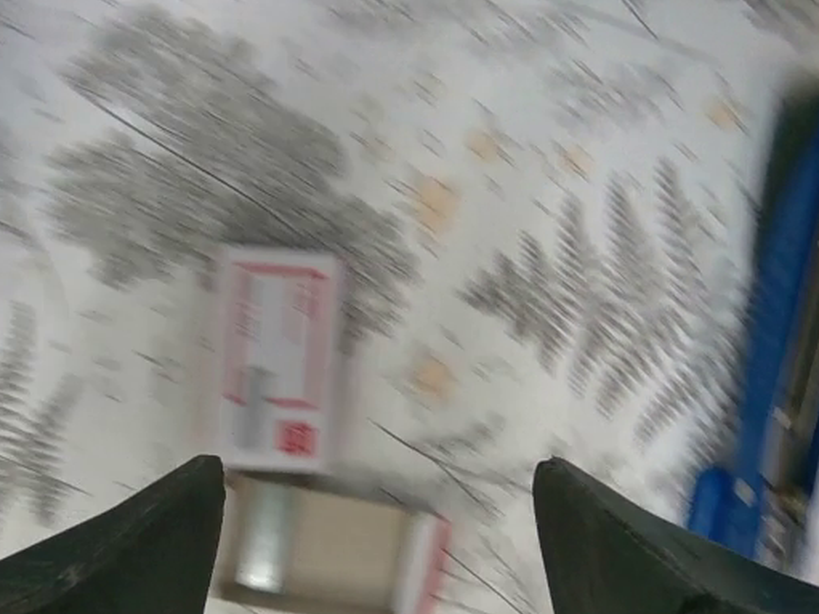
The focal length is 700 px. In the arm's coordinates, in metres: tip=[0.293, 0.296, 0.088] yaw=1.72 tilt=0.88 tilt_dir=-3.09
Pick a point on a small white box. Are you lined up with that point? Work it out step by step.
Small white box: at (273, 406)
Where the gripper would land if lowered vertically: (353, 443)
Error right in the picture ≈ -0.025 m
Error up in the picture ≈ 0.013 m
Picture right, in the arm's axes = (cos(yaw), sin(yaw)) = (cos(1.72), sin(1.72)) = (-0.149, 0.989)
Picture up, in the arm's axes = (-sin(yaw), cos(yaw)) = (-0.989, -0.149)
Move = error right × picture right + error up × picture up = -0.025 × (-0.149, 0.989) + 0.013 × (-0.989, -0.149) = (-0.009, -0.027) m
Target = tip + move = (0.293, 0.296) + (-0.009, -0.027) = (0.284, 0.269) m
Distance to move = √((-0.009)² + (-0.027)²) = 0.028 m
Lined up (within 0.02 m)? 0.028 ≥ 0.02, so no
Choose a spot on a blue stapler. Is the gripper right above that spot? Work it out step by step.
Blue stapler: at (750, 494)
Where the gripper would land if lowered vertically: (353, 443)
Error right in the picture ≈ 0.128 m
Error up in the picture ≈ -0.017 m
Picture right, in the arm's axes = (cos(yaw), sin(yaw)) = (cos(1.72), sin(1.72)) = (-0.149, 0.989)
Picture up, in the arm's axes = (-sin(yaw), cos(yaw)) = (-0.989, -0.149)
Move = error right × picture right + error up × picture up = 0.128 × (-0.149, 0.989) + (-0.017) × (-0.989, -0.149) = (-0.002, 0.129) m
Target = tip + move = (0.293, 0.296) + (-0.002, 0.129) = (0.291, 0.425) m
Distance to move = √((-0.002)² + 0.129²) = 0.129 m
Lined up (within 0.02 m)? 0.129 ≥ 0.02, so no
